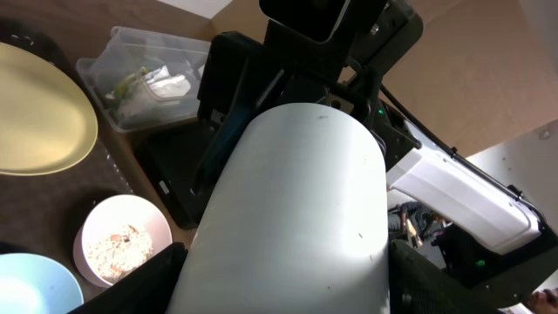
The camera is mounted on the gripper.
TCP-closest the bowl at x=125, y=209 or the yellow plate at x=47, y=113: The bowl.
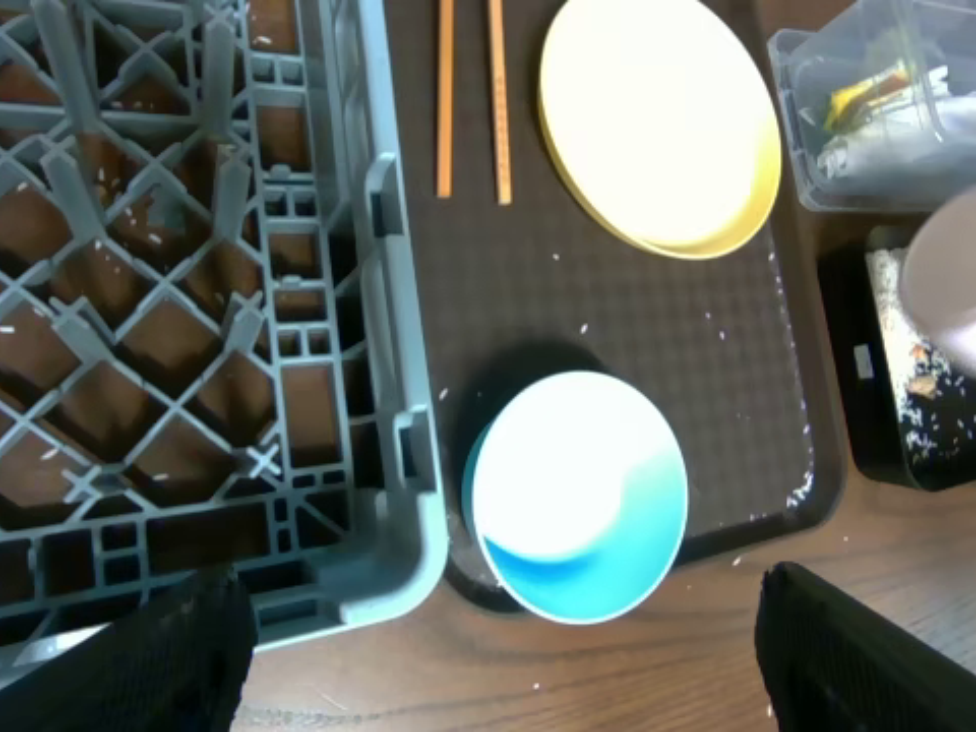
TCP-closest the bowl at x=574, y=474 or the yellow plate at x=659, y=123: The bowl.
